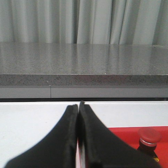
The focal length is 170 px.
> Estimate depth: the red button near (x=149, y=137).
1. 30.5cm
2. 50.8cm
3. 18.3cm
1
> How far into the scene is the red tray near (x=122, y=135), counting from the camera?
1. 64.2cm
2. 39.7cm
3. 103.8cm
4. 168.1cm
2
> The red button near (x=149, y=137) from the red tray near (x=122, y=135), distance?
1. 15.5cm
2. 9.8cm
2
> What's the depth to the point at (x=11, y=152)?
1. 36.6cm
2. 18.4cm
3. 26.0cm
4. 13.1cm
1
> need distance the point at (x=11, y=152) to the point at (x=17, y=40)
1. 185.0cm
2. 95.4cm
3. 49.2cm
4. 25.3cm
2
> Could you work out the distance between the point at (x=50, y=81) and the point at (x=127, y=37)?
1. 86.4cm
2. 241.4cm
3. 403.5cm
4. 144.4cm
1
